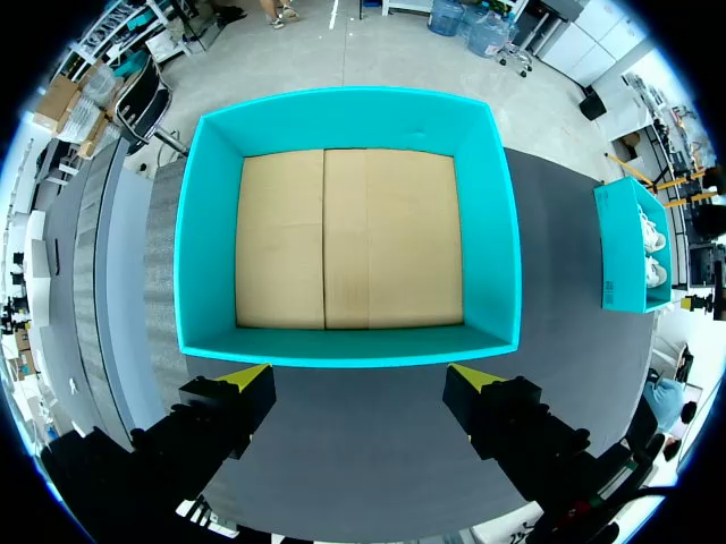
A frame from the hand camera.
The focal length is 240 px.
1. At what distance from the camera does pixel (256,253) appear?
About 341 mm
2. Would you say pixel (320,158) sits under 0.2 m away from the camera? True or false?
False
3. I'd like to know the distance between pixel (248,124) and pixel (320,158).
About 128 mm
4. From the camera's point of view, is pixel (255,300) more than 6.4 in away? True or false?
True
